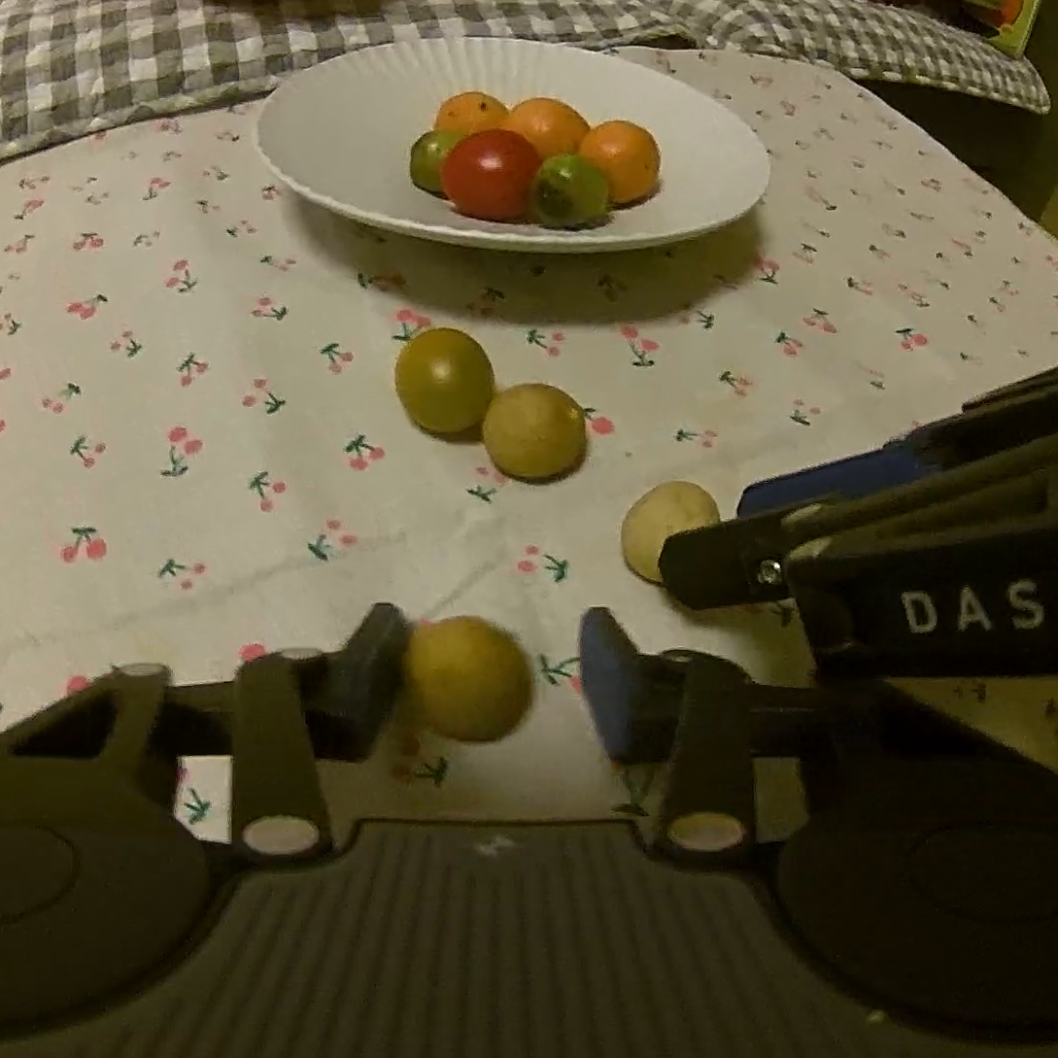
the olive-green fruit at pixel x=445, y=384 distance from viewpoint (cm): 20
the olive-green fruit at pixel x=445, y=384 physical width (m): 0.03
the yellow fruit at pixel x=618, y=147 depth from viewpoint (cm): 26
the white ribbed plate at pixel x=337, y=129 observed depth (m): 0.28
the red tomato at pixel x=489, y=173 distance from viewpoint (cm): 25
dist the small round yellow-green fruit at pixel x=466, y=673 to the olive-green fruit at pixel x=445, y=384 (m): 0.08
